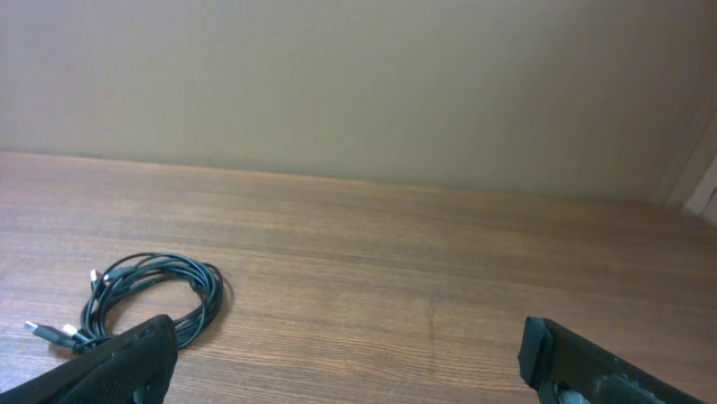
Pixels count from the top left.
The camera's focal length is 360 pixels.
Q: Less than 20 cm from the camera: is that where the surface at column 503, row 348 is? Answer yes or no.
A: no
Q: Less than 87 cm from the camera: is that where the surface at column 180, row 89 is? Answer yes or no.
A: yes
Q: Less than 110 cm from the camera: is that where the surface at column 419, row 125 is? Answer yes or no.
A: yes
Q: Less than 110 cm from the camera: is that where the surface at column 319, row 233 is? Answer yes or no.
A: yes
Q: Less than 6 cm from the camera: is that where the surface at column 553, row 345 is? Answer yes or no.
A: no
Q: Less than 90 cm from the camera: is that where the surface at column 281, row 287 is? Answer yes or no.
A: yes
